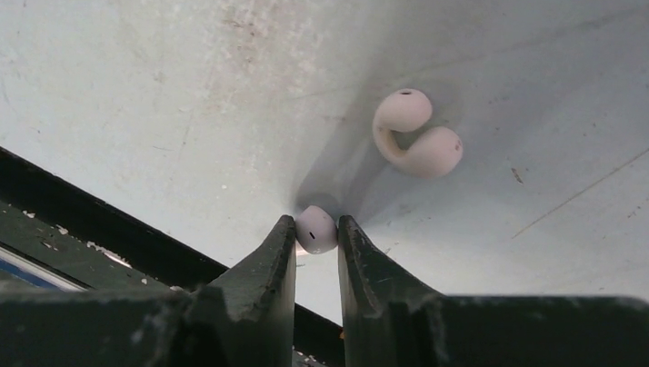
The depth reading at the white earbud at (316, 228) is 14.2 cm.
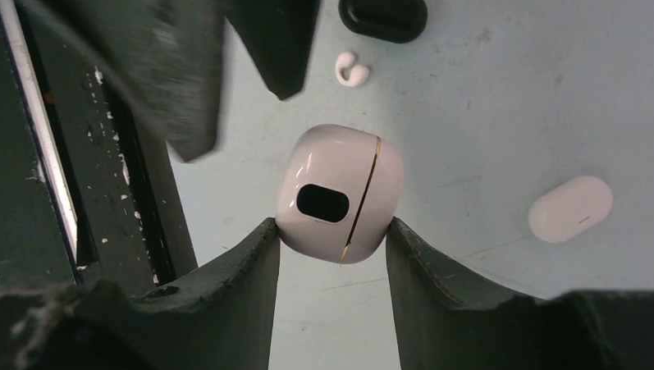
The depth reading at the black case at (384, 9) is 25.2 cm.
